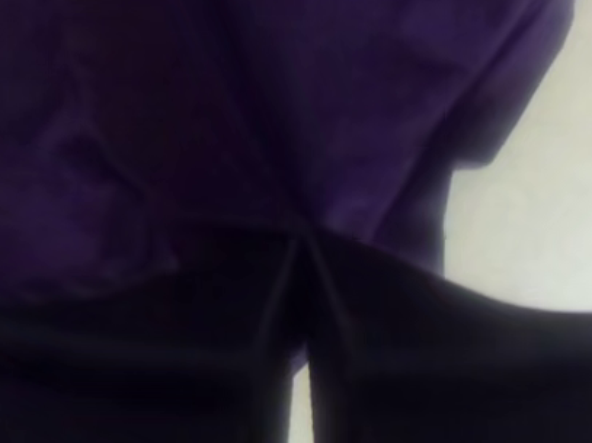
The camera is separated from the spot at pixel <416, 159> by 0.158 m.
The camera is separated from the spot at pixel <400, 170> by 0.159 m.
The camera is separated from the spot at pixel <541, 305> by 0.166 m.
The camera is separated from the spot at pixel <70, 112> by 0.183 m.
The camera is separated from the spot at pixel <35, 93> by 0.185 m.
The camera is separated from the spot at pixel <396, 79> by 0.155 m.
